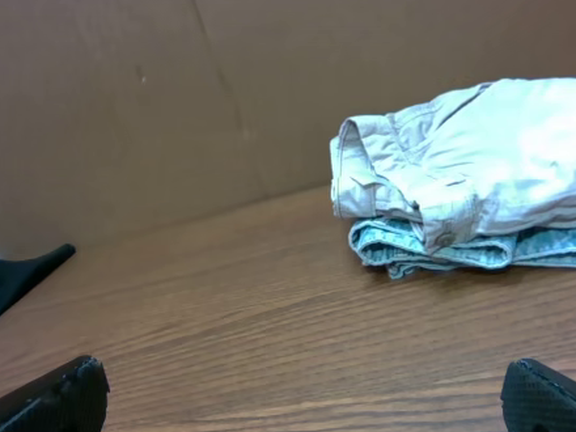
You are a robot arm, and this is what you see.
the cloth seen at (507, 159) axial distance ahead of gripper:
0.296m.
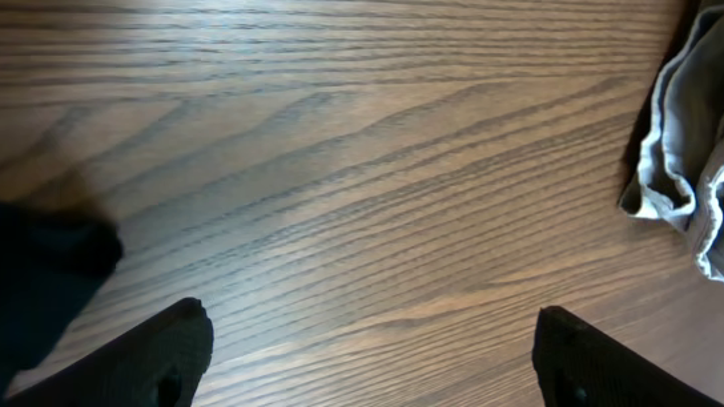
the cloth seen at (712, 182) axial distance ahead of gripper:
0.167m.
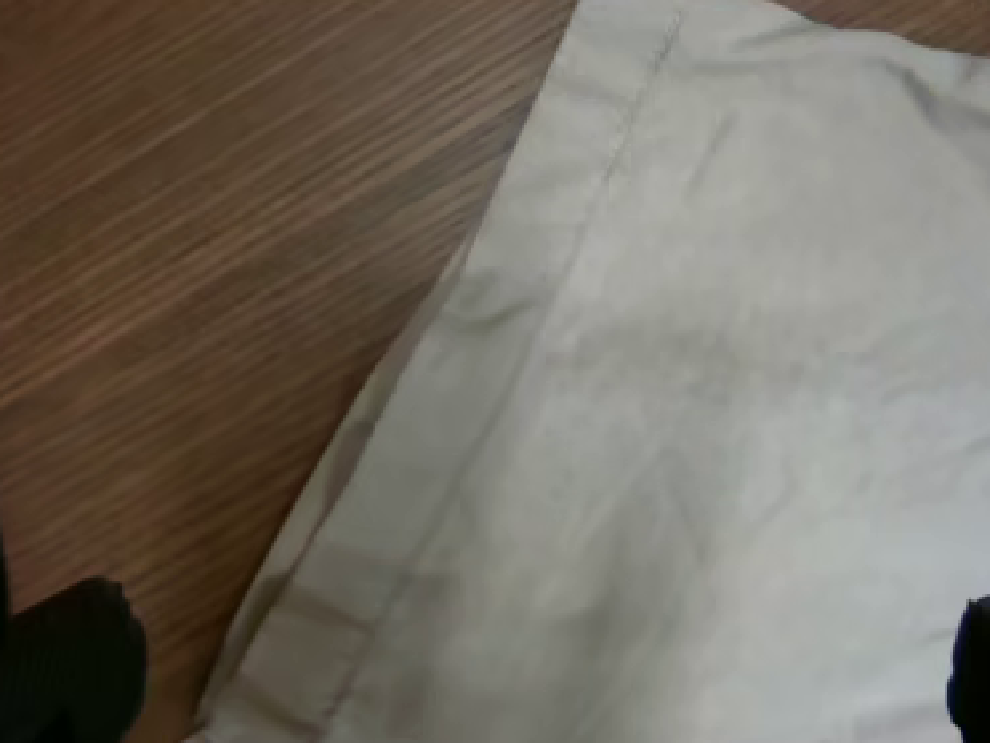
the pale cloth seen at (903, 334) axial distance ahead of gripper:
0.155m.
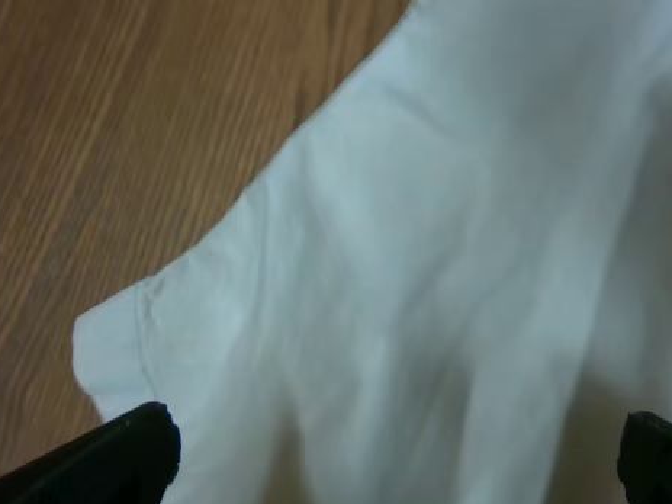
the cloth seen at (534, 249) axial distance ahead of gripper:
0.089m.
